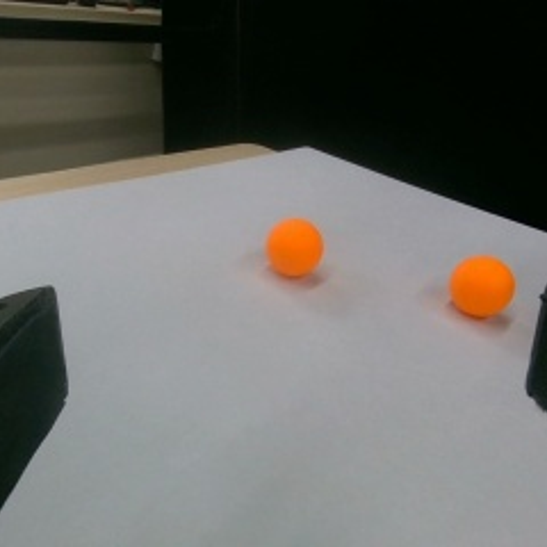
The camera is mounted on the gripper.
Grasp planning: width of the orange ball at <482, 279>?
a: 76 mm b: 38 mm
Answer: b: 38 mm
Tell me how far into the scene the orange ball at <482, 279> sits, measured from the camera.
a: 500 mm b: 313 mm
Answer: b: 313 mm
